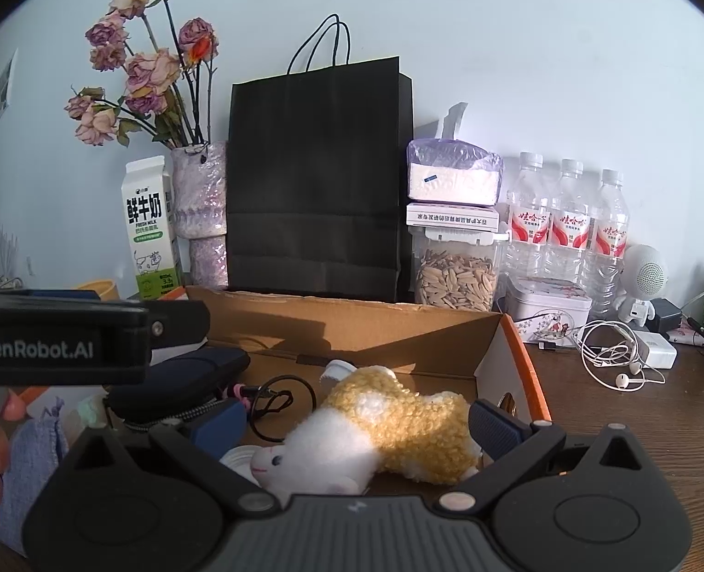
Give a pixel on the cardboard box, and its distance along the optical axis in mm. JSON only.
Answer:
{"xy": [358, 325], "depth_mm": 309}

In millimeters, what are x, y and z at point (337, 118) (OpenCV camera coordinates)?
(-19, -208, 388)

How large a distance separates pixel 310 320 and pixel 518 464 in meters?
0.267

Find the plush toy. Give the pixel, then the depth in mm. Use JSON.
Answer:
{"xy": [381, 430], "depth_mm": 177}

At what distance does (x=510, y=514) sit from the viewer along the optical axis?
1.78 inches

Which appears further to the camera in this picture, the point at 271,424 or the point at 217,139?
the point at 217,139

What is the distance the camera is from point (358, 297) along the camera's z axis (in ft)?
1.451

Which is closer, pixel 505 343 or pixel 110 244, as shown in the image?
pixel 505 343

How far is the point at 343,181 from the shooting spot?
16.09 inches

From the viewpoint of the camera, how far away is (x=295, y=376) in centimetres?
30.3

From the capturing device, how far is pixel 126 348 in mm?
89

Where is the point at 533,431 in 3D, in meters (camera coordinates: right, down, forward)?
(0.053, 0.041, 0.082)

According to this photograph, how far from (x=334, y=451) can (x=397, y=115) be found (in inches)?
13.47

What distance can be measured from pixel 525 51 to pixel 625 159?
0.215m

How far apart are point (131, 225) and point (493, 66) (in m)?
0.589

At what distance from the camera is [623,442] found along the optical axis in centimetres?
6.2

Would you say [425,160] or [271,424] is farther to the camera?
[425,160]

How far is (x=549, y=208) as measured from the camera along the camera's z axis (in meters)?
0.400

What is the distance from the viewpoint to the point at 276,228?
1.510 ft
